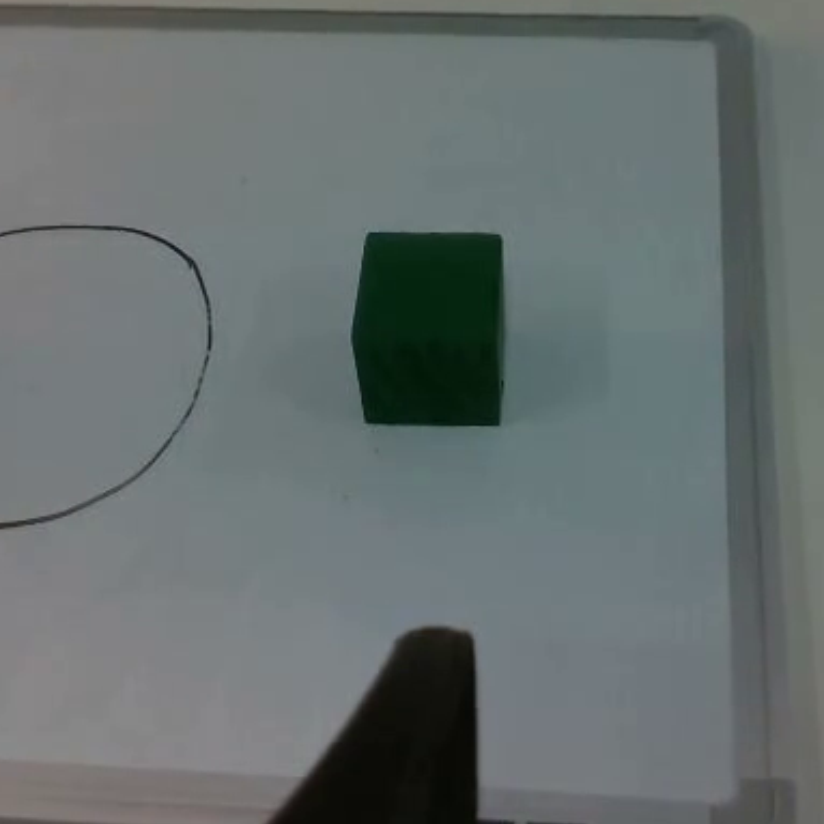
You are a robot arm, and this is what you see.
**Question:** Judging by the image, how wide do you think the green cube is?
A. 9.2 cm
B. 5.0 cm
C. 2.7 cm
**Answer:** B. 5.0 cm

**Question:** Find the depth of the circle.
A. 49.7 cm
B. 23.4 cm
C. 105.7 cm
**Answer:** A. 49.7 cm

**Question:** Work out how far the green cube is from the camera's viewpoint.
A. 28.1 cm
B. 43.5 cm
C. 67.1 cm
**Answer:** B. 43.5 cm

